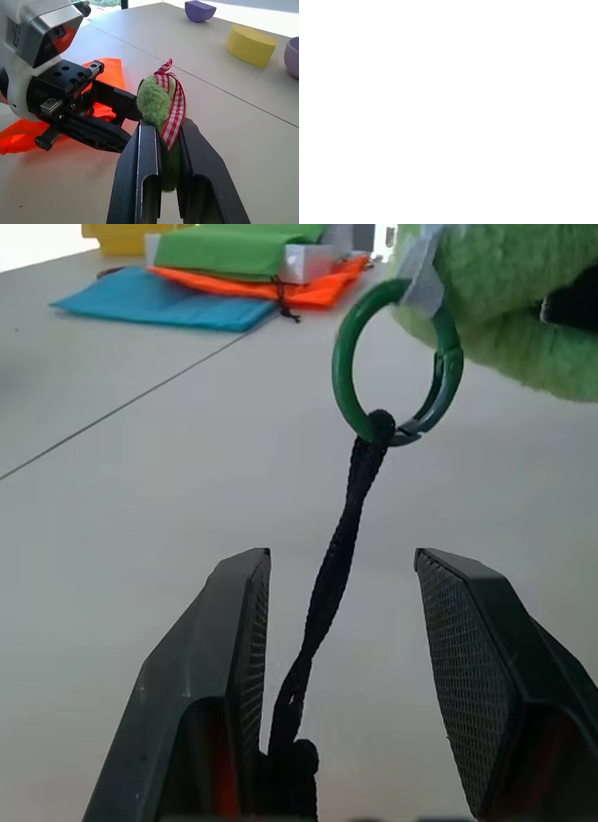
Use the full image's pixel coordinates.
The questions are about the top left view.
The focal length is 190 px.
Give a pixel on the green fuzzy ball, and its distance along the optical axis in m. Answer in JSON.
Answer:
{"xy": [156, 100], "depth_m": 0.080}

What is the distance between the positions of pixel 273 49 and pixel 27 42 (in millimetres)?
443

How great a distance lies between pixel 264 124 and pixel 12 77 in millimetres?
303

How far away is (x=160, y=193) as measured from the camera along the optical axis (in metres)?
0.06

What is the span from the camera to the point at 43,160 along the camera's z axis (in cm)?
21.3

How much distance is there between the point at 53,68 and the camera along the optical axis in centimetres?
15.3

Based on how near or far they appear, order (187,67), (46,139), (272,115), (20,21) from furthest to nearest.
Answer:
(187,67) → (272,115) → (46,139) → (20,21)

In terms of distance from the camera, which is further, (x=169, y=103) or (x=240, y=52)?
(x=240, y=52)

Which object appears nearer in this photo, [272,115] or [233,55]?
[272,115]

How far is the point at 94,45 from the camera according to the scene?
0.47 meters

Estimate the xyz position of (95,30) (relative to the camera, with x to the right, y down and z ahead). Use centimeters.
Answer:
(-15.4, -24.2, 54.7)

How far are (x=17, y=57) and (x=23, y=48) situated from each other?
1.4 centimetres

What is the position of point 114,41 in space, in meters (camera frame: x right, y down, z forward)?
(-0.086, -0.186, 0.488)

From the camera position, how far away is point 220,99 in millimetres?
311

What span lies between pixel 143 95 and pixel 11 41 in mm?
98

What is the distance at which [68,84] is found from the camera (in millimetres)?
142

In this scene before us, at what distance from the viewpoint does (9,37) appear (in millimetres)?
115

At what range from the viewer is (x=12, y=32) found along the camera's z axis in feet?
0.36
